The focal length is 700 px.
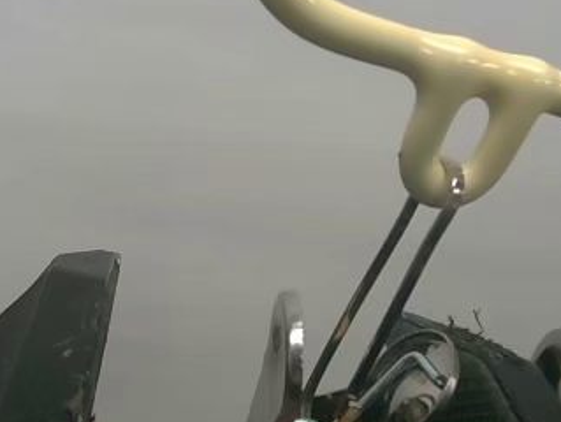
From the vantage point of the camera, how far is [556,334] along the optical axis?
142 millimetres

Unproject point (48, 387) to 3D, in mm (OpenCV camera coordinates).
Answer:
(-23, 17, 66)

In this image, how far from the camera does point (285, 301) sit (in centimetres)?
12.9

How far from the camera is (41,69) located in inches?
24.07

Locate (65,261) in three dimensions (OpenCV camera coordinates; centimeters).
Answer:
(-2.8, 0.7, 8.9)

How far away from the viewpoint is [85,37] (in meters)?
0.602

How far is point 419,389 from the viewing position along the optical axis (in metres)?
0.091

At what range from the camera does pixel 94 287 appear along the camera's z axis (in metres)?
0.083

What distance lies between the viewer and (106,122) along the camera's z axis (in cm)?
63.5

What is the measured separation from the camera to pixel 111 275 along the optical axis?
88 millimetres

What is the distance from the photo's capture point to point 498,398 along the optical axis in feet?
0.262
